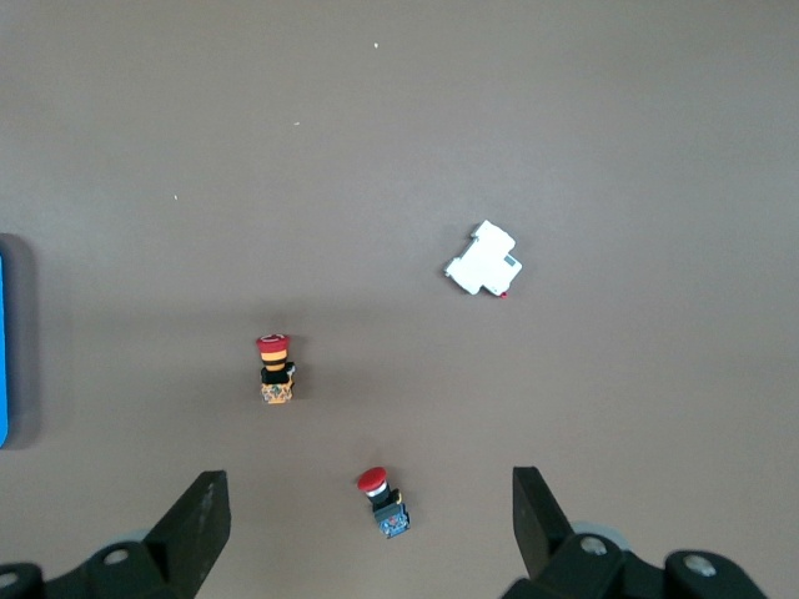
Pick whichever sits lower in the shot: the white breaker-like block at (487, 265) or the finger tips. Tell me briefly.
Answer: The finger tips are lower in the shot.
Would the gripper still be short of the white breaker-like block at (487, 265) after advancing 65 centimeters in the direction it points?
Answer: No
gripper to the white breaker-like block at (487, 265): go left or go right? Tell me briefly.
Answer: Relative to my fingers, the white breaker-like block at (487, 265) is on my right.
